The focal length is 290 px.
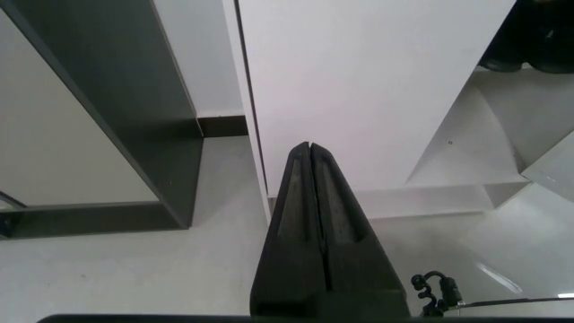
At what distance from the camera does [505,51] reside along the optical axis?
344 mm

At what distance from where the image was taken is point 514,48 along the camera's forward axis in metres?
0.347

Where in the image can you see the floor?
[107,268]

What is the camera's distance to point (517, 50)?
34.5 cm

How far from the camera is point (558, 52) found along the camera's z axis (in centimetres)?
33.7

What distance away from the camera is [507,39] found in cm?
35.2
